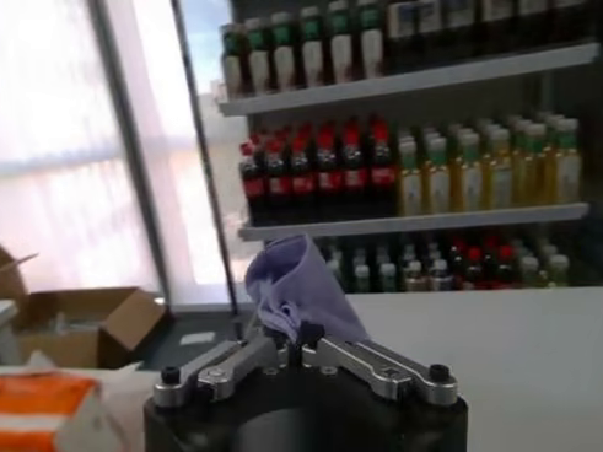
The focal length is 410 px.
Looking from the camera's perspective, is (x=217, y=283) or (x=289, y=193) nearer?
(x=289, y=193)

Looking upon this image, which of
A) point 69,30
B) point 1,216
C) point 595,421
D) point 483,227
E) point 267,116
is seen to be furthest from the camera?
point 1,216

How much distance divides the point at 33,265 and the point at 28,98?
0.890 m

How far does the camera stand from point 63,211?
6.396 feet

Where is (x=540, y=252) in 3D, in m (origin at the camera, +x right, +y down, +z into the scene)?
(0.656, 0.073, 1.168)

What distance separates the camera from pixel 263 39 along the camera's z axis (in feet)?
3.457

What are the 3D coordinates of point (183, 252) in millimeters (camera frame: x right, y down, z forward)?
(-587, 131, 1966)

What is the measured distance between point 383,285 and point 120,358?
1288 millimetres

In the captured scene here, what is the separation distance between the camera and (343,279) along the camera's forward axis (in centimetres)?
120.8

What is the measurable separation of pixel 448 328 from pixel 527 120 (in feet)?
2.552

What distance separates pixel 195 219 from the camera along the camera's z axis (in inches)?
74.77

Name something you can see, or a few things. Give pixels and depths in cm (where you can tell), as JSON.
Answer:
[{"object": "lavender fabric", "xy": [297, 285]}, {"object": "orange-and-white box", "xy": [1, 413], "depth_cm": 32.0}]

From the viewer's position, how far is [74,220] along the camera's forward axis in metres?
1.958

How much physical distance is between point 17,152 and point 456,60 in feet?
6.434

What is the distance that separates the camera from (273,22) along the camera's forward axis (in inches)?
40.89

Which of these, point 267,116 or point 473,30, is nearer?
point 473,30

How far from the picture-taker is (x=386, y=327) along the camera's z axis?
1.788 ft

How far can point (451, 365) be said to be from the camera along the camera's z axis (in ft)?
1.523
